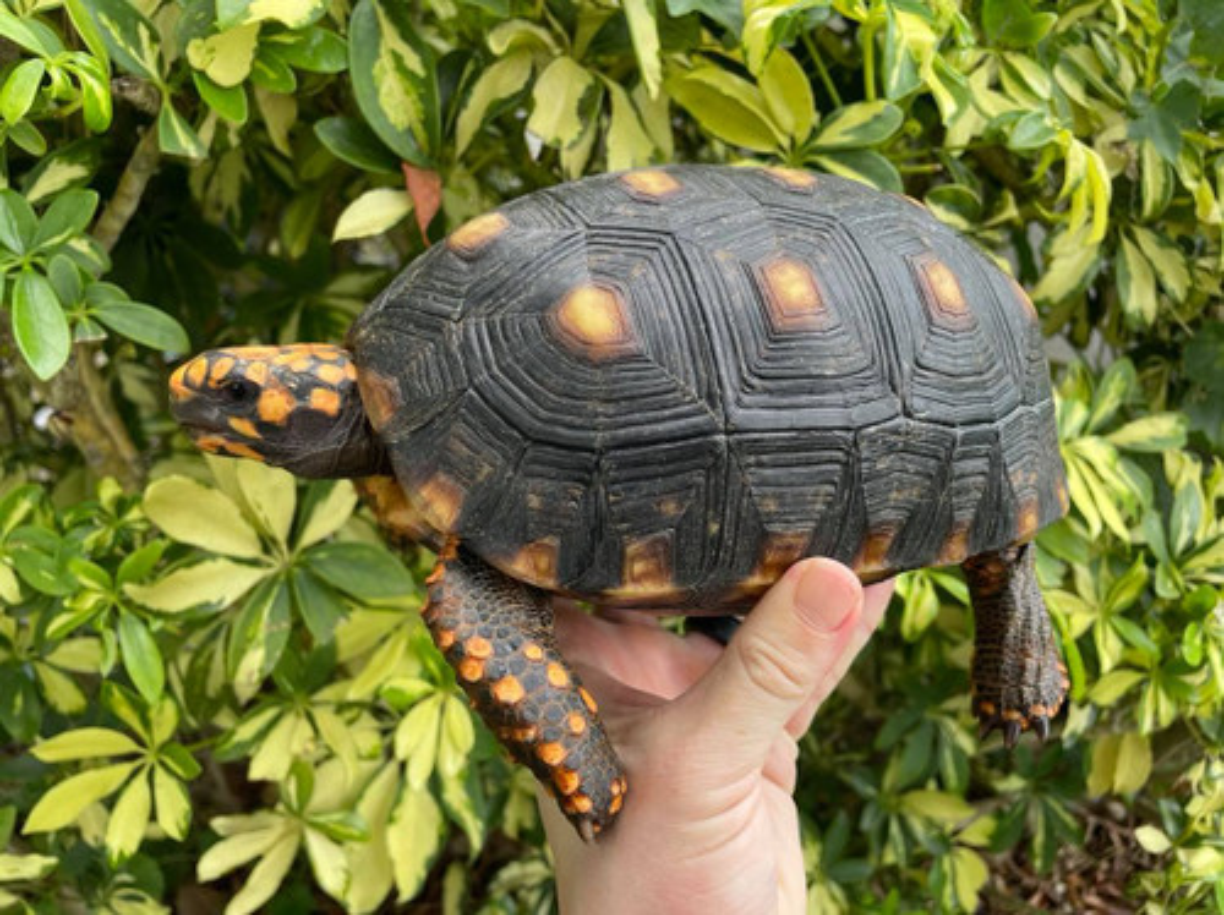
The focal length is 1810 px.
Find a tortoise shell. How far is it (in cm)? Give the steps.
Position in the image: (713, 387)
Opposite edges: (361, 373), (1051, 397)
Size in pixels = √((1051 − 361)² + (397 − 373)²) = 690 px
True size ≈ 17.5 cm
Depth = focal length × true size / size in pixels = 1810 × 17.5 / 690 = 45.9 cm
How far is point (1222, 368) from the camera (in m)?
0.659
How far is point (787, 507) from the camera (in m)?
0.459
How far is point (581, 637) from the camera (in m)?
0.583
